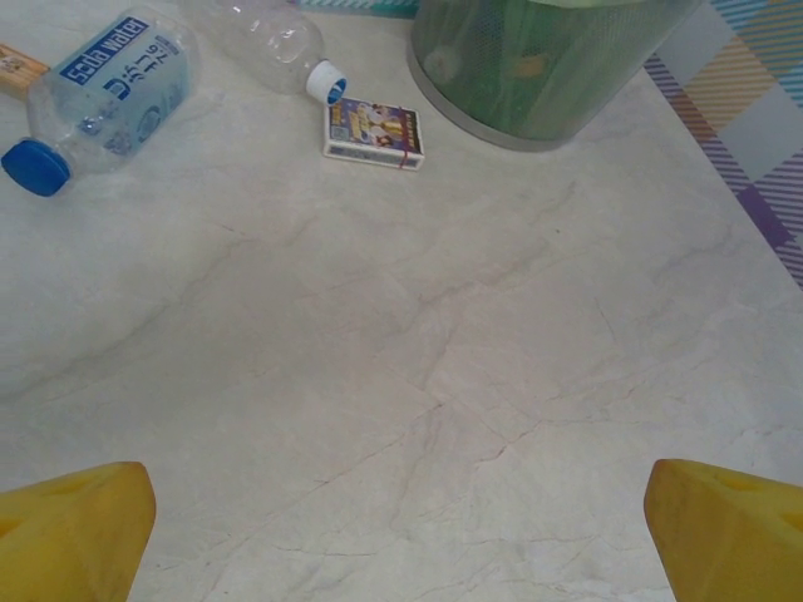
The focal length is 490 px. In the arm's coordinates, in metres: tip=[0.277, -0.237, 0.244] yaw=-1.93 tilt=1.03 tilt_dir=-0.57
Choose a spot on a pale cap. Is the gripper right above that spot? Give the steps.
Pale cap: pixel (323, 80)
Going straight down, the gripper lands at: (266, 559)
Offset right in the picture ≈ -0.006 m (measured parallel to the ground, though from here the point appears right of the landing spot)
Offset up in the picture ≈ 0.346 m
Picture right, in the arm's axes = (cos(yaw), sin(yaw)) = (cos(-1.93), sin(-1.93)) = (-0.352, -0.936)
Picture up, in the arm's axes = (-sin(yaw), cos(yaw)) = (0.936, -0.352)
Move = offset right · picture right + offset up · picture up = -0.006 · (-0.352, -0.936) + 0.346 · (0.936, -0.352) = (0.326, -0.116) m
Target = tip + move = (0.277, -0.237) + (0.326, -0.116) = (0.603, -0.353) m
Length of the move = √(0.326² + (-0.116)²) = 0.346 m
Lined up (within 0.02 m)? 0.346 ≥ 0.02, so no
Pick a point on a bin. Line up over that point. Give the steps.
Bin: pixel (540, 70)
Going straight down, the gripper lands at: (266, 559)
Offset right in the picture ≈ 0.169 m
Offset up in the picture ≈ 0.367 m
Picture right, in the arm's axes = (cos(yaw), sin(yaw)) = (cos(-1.93), sin(-1.93)) = (-0.352, -0.936)
Picture up, in the arm's axes = (-sin(yaw), cos(yaw)) = (0.936, -0.352)
Move = offset right · picture right + offset up · picture up = 0.169 · (-0.352, -0.936) + 0.367 · (0.936, -0.352) = (0.284, -0.287) m
Target = tip + move = (0.277, -0.237) + (0.284, -0.287) = (0.561, -0.524) m
Length of the move = √(0.284² + (-0.287)²) = 0.404 m
Already lined up (within 0.02 m)? 0.404 ≥ 0.02, so no
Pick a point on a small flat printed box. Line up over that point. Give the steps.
Small flat printed box: pixel (373, 131)
Going straight down, the gripper lands at: (266, 559)
Offset right in the picture ≈ 0.045 m
Offset up in the picture ≈ 0.331 m
Picture right, in the arm's axes = (cos(yaw), sin(yaw)) = (cos(-1.93), sin(-1.93)) = (-0.352, -0.936)
Picture up, in the arm's axes = (-sin(yaw), cos(yaw)) = (0.936, -0.352)
Move = offset right · picture right + offset up · picture up = 0.045 · (-0.352, -0.936) + 0.331 · (0.936, -0.352) = (0.294, -0.159) m
Target = tip + move = (0.277, -0.237) + (0.294, -0.159) = (0.571, -0.396) m
Length of the move = √(0.294² + (-0.159)²) = 0.334 m
Already lined up (within 0.02 m)? 0.334 ≥ 0.02, so no
